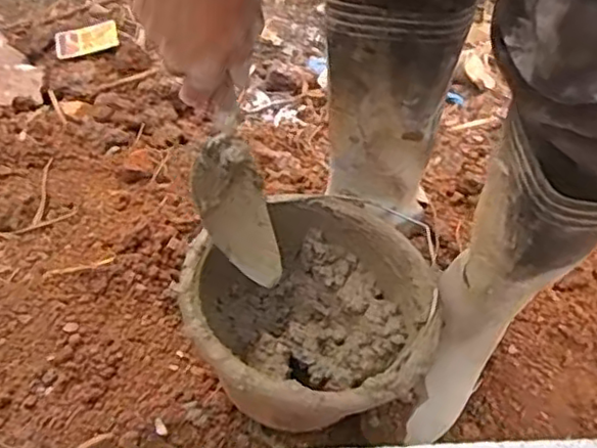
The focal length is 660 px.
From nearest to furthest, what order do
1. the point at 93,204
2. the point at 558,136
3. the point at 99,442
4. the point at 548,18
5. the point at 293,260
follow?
the point at 548,18
the point at 558,136
the point at 99,442
the point at 293,260
the point at 93,204

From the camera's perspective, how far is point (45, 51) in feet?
4.385

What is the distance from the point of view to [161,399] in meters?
0.719

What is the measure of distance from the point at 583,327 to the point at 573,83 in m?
0.482

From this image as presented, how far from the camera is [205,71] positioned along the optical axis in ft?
1.603

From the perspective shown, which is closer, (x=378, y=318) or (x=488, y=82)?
(x=378, y=318)

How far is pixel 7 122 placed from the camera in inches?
43.82

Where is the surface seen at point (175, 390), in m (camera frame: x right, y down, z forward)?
(-0.138, 0.186, 0.730)

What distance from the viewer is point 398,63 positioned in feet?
2.258

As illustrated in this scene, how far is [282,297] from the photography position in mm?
755

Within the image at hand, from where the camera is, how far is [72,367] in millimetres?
741

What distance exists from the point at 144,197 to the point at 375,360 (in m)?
0.468

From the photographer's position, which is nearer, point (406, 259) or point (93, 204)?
point (406, 259)

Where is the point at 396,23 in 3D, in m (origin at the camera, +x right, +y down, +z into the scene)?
(0.096, -0.197, 0.648)

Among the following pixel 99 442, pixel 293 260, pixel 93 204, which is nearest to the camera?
pixel 99 442

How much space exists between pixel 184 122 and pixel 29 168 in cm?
26.5

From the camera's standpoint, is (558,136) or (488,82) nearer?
(558,136)

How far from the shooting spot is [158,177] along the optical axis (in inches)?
39.66

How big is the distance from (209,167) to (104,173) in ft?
1.648

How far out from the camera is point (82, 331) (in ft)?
2.519

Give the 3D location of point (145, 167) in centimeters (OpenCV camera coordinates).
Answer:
(-23.7, -8.8, 102.0)

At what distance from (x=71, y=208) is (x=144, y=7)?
53.6 centimetres

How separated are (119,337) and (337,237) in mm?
283
